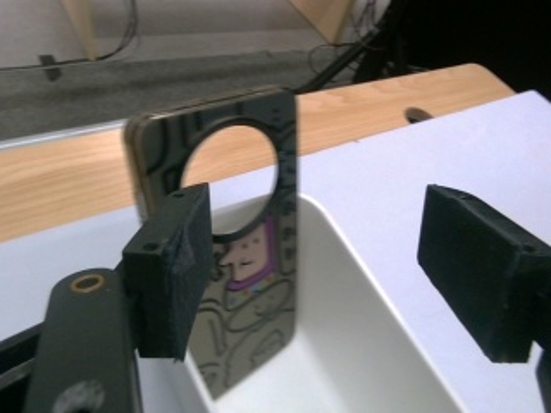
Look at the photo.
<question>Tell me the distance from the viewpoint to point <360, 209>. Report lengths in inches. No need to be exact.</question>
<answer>14 inches</answer>
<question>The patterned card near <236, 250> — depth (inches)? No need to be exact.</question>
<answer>7 inches</answer>
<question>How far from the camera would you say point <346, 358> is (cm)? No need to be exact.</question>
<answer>21 centimetres</answer>
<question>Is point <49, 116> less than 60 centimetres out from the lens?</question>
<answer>No</answer>
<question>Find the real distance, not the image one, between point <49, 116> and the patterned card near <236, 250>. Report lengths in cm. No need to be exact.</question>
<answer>128 centimetres</answer>
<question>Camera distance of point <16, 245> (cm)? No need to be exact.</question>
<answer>25 centimetres</answer>
